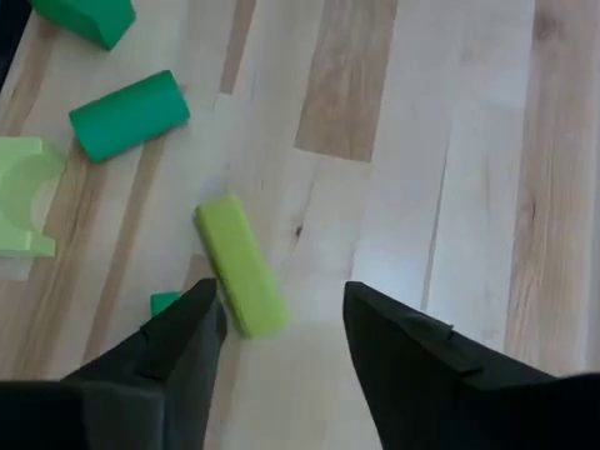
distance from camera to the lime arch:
22.0 centimetres
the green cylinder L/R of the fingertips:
Left
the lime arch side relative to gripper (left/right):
Left
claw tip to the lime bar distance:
10.4 centimetres
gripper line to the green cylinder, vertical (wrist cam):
Up: 3.6 centimetres
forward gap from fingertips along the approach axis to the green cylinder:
13.0 centimetres
